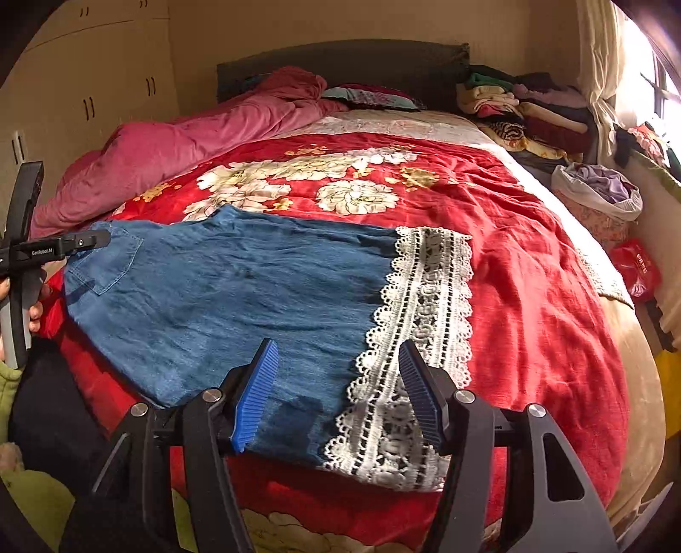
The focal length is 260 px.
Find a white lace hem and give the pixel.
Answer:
(426, 323)

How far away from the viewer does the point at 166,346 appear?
0.169m

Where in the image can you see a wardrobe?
(85, 85)

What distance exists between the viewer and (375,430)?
12.4cm

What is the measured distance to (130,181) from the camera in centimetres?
45.7

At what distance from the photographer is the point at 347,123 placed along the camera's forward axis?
3.086ft

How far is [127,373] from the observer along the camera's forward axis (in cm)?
15.0

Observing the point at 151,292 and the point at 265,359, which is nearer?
the point at 265,359

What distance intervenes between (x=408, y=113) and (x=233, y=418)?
5.422 feet

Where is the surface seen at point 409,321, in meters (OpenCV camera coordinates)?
(0.048, 0.028, 0.170)

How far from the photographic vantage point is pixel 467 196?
11.81 inches

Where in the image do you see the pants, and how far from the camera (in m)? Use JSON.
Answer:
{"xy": [234, 289], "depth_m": 0.204}

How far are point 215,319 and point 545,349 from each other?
0.872ft

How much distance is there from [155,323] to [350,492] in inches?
7.93

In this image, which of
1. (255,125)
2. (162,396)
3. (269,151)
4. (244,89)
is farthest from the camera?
(244,89)

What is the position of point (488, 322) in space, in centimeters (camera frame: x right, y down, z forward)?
(11.3, 3.2, 17.2)

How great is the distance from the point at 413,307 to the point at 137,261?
308 millimetres

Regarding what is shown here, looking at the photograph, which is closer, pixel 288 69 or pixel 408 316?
pixel 408 316

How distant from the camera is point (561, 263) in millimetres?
218

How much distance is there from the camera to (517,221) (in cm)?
25.3
